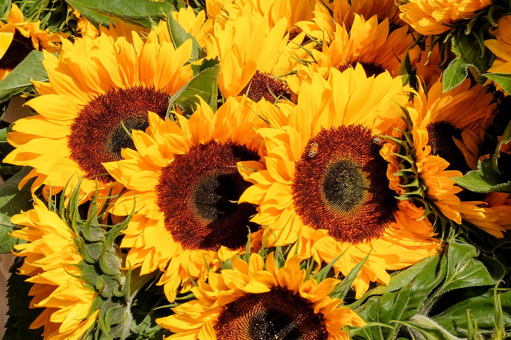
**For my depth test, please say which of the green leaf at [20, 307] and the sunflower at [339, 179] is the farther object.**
The green leaf.

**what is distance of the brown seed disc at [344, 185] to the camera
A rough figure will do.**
Approx. 488mm.

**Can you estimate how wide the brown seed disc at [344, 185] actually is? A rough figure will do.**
Approx. 81mm.

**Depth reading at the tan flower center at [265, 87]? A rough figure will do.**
Approx. 531mm.

